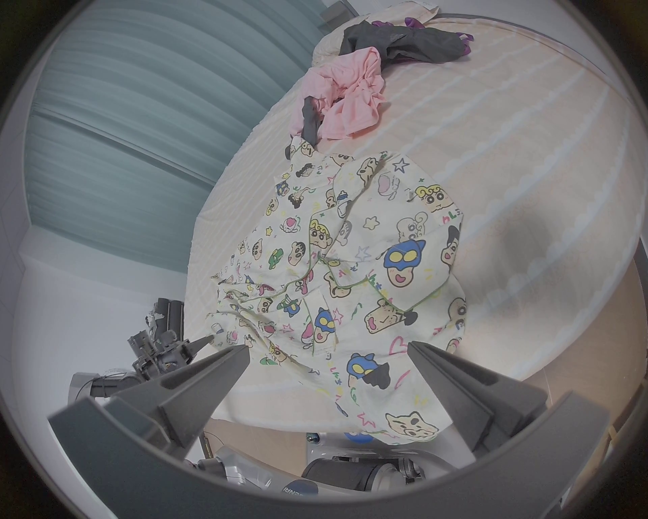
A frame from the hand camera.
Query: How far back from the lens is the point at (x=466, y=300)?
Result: Approximately 14.4 centimeters.
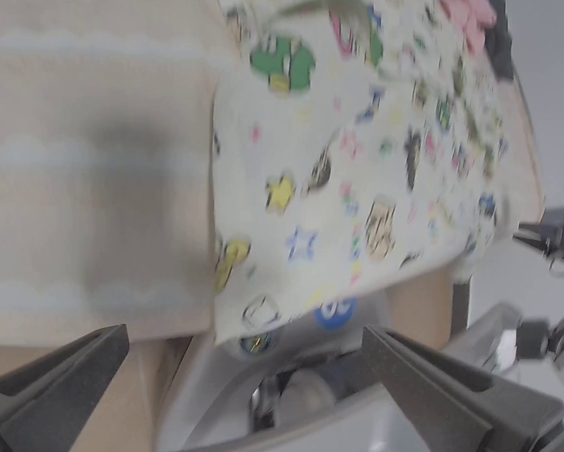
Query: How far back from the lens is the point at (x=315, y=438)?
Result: Approximately 17.4 centimeters.
